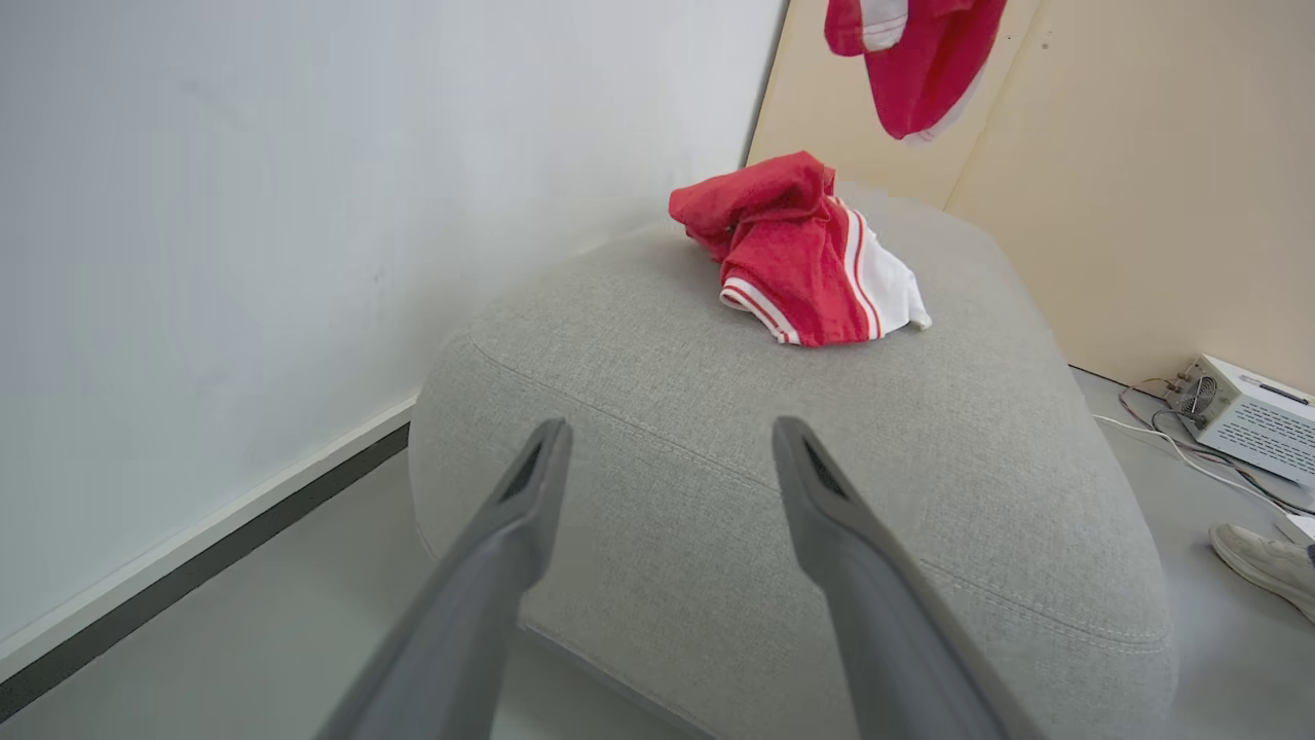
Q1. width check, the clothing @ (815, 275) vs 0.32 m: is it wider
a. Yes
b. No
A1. b. No

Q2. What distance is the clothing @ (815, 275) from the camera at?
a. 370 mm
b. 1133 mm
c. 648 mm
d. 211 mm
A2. a. 370 mm

